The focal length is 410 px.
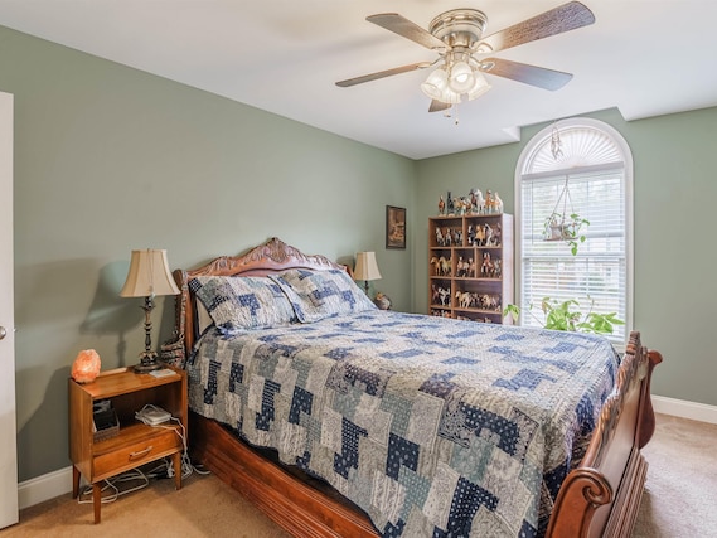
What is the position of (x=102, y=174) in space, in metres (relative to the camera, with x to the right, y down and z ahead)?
(-1.59, -0.59, 2.49)

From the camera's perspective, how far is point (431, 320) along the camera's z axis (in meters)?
3.10

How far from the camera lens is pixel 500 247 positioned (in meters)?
4.17

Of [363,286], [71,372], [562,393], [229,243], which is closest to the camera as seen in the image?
[562,393]

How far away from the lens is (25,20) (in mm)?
2088

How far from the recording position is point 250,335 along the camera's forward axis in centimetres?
245

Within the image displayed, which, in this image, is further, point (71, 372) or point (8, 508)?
point (71, 372)

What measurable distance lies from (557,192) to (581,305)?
114 cm

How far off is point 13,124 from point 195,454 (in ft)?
7.03

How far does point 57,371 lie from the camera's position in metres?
2.30

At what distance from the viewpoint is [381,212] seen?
4.65 m

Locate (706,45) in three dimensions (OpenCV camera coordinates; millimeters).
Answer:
(2000, -1285, 2405)

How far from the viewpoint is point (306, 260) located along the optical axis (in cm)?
365

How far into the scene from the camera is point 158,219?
2751 millimetres

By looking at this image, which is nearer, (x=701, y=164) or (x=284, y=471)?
(x=284, y=471)

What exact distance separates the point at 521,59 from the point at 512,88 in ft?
1.57

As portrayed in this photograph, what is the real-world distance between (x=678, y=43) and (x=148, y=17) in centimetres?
292

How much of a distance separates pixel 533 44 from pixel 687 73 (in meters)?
1.22

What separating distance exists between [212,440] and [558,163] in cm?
391

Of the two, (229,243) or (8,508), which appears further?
(229,243)

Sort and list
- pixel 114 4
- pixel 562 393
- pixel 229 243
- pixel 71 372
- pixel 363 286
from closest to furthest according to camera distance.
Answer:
pixel 562 393
pixel 114 4
pixel 71 372
pixel 229 243
pixel 363 286

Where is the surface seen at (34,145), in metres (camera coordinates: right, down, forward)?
(-1.81, -0.69, 2.23)

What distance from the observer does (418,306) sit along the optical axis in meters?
5.07
